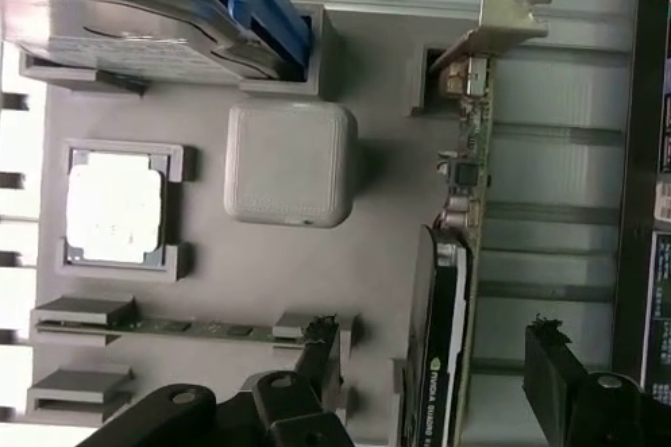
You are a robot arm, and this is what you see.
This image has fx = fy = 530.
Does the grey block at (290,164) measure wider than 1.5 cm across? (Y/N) Y
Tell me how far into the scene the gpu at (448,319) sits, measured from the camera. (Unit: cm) about 18.6 cm
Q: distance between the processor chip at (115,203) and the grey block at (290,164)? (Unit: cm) about 16.5 cm
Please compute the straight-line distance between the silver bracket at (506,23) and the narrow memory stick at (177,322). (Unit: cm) about 20.9 cm
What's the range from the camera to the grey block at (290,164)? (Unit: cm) about 12.0 cm
